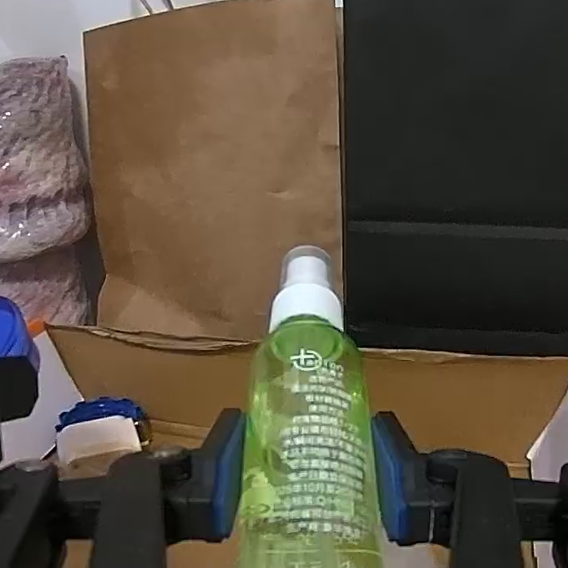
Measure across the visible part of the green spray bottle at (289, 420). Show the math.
Real span ≈ 2.7 cm
Edges: (246, 420), (369, 420)
Span in the image = 369 - 246 = 123 px
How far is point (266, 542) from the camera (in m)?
0.106
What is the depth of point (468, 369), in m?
0.313
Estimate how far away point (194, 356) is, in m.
0.353
